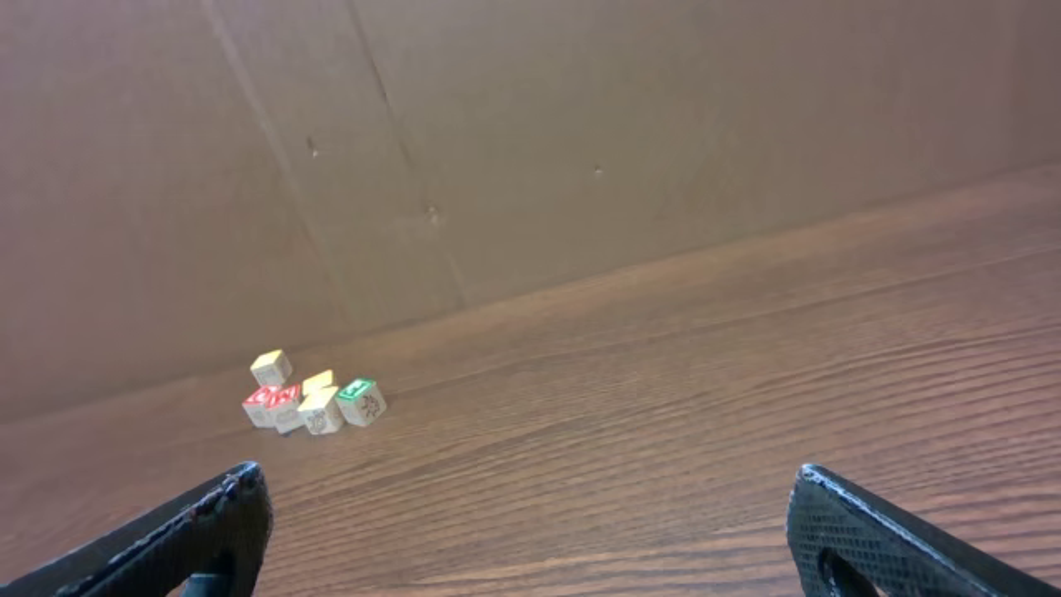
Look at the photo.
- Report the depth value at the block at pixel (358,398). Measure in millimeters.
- 479 mm
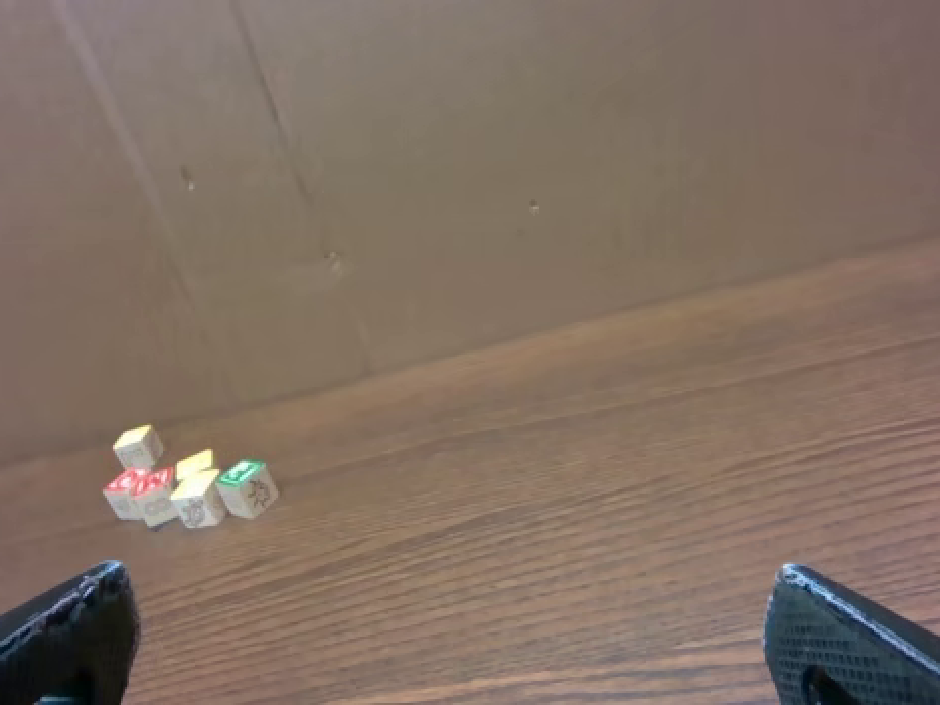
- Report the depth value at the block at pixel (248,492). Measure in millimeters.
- 482 mm
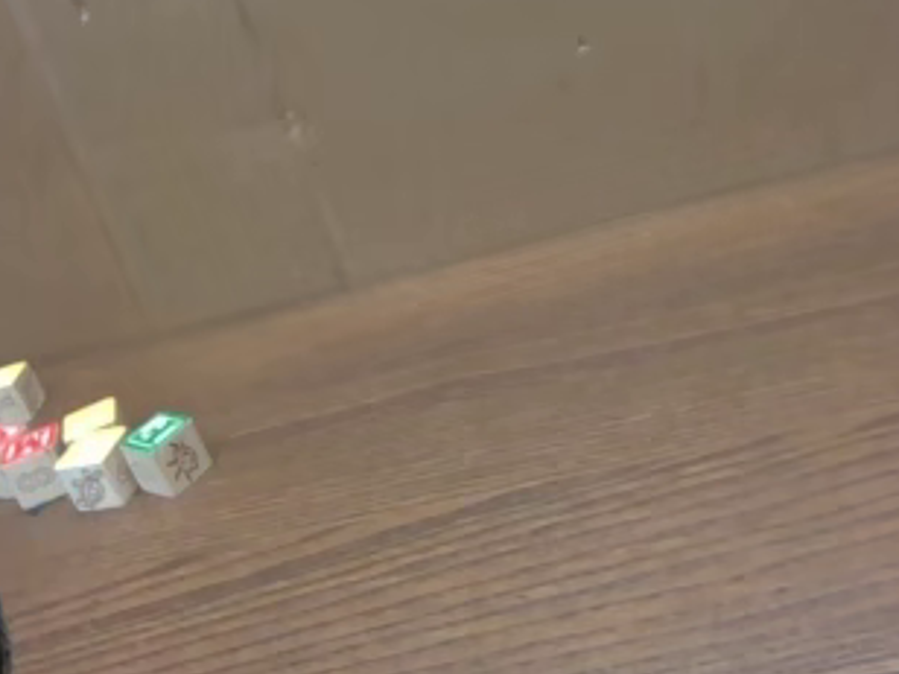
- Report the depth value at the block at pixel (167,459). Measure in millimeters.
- 482 mm
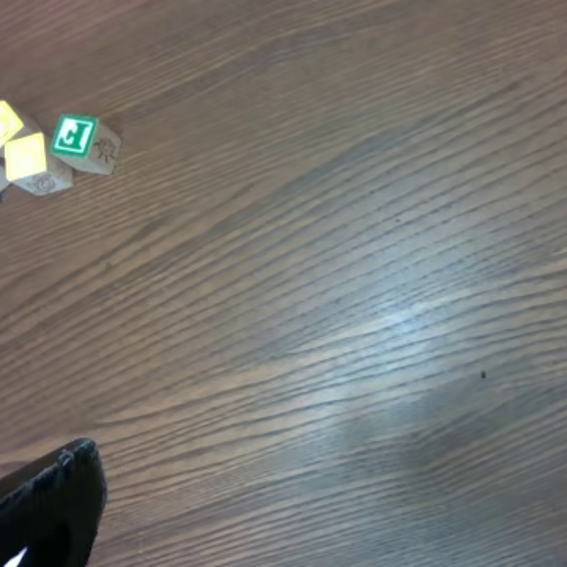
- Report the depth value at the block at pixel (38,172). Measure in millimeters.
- 349 mm
